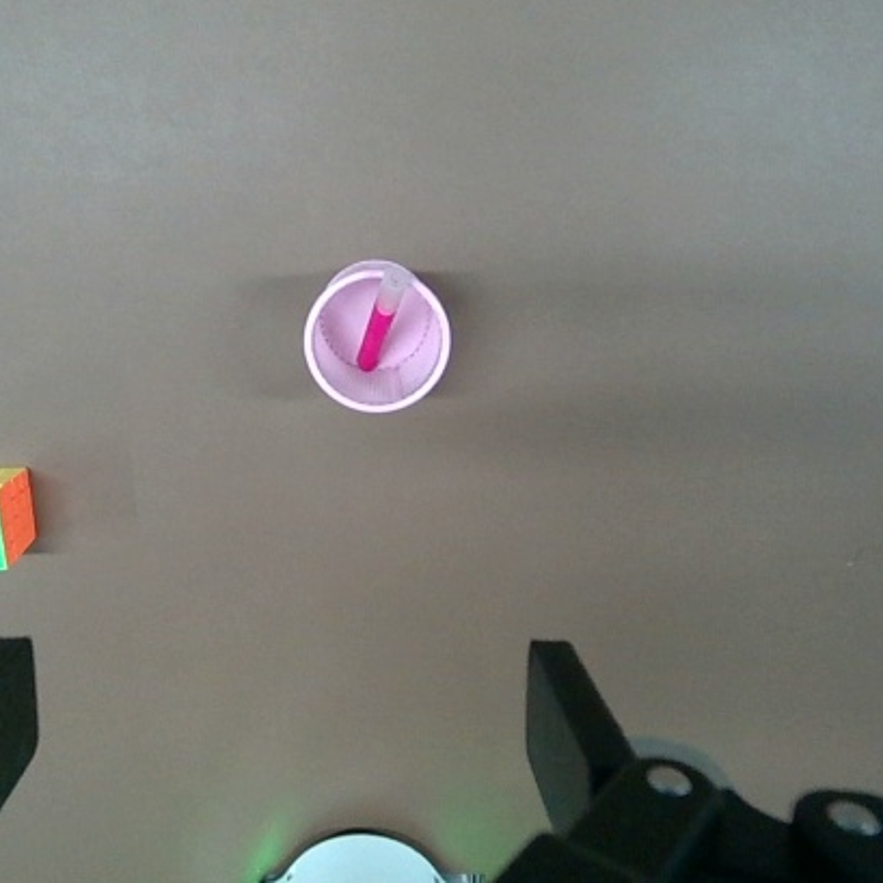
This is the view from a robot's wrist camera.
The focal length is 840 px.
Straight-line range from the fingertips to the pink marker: 358 mm.
